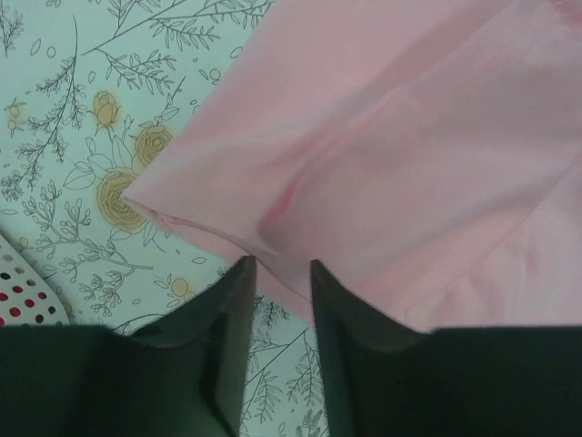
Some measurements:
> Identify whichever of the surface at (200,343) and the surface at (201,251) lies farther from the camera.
The surface at (201,251)
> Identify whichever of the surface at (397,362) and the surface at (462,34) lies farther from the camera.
The surface at (462,34)
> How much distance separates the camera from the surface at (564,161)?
169 mm
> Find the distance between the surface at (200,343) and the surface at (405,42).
172 mm
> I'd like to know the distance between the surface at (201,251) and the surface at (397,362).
190 mm
